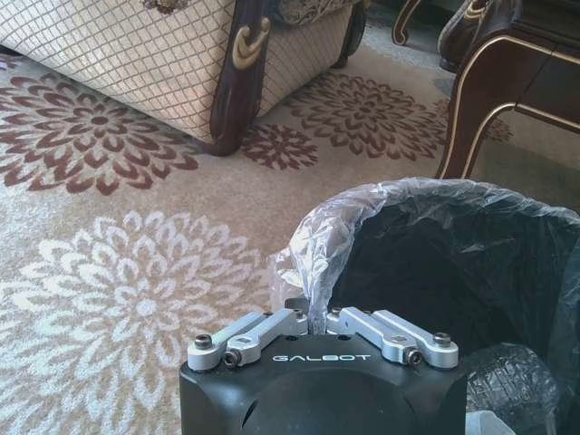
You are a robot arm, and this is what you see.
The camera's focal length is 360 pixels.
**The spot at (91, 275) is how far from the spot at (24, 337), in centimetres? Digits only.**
12.6

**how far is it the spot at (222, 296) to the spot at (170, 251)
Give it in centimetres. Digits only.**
13.6

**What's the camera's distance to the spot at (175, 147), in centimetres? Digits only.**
87.8

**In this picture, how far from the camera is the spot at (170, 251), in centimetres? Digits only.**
65.8

